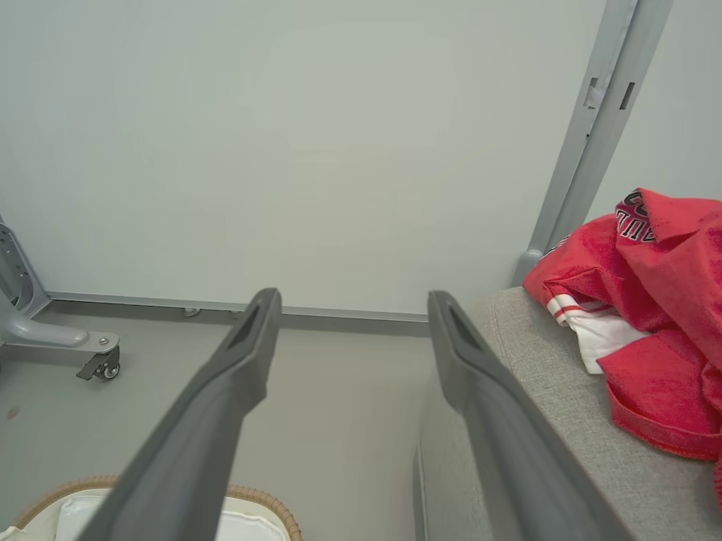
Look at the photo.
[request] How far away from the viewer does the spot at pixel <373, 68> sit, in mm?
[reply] 499 mm.
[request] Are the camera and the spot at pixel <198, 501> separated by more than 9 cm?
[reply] Nope.
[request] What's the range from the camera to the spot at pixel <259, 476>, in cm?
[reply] 53.2 cm.
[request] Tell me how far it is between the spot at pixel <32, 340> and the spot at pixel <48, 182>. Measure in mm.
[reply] 284 mm.
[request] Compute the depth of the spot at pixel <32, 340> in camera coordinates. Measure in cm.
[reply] 61.5 cm.
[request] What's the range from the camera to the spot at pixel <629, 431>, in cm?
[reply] 23.4 cm.
